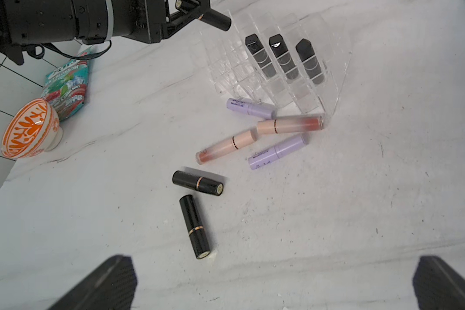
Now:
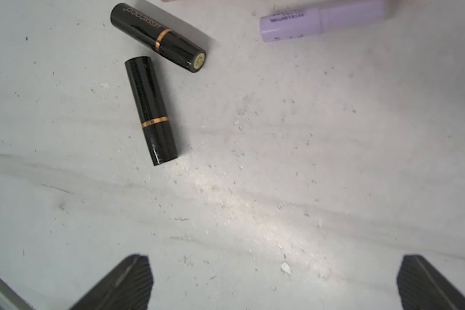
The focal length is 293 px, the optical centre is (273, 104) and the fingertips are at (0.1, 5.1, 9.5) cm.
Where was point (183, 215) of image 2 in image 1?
[215, 295]
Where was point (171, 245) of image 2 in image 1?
out of view
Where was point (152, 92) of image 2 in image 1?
[194, 213]
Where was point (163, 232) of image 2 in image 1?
out of view
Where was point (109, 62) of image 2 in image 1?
[168, 206]
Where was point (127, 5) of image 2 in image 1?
[180, 170]
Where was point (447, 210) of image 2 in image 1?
[365, 234]
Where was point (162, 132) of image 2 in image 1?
[200, 235]
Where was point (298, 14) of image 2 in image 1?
[265, 151]
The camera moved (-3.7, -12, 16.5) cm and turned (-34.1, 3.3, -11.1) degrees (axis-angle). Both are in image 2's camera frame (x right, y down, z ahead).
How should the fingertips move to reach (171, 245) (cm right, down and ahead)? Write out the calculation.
In image 1: out of view, so can't triangulate
Depth by eye ~ 24.3 cm
Right of the camera ~ -8.4 cm
Down from the camera ~ 10.9 cm
Offset = (right, down, depth) - fingertips = (-8.4, 10.9, 24.3) - (0.1, 5.1, 9.5) = (-8.5, 5.8, 14.8) cm
If I closed now, would that point be between the fingertips? no
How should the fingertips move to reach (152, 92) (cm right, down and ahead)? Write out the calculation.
In image 1: (194, 213)
Lens distortion: small, but non-square pixels can throw off triangulation
Depth by eye ~ 22.3 cm
Right of the camera = (x - centre x) * depth / focal length = (152 - 273) * 22.3 / 293 = -9.2 cm
Down from the camera = (y - centre y) * depth / focal length = (92 - 104) * 22.3 / 293 = -0.9 cm
Offset = (right, down, depth) - fingertips = (-9.2, -0.9, 22.3) - (0.1, 5.1, 9.5) = (-9.3, -6.0, 12.8) cm
If I closed now, would that point be between the fingertips? no
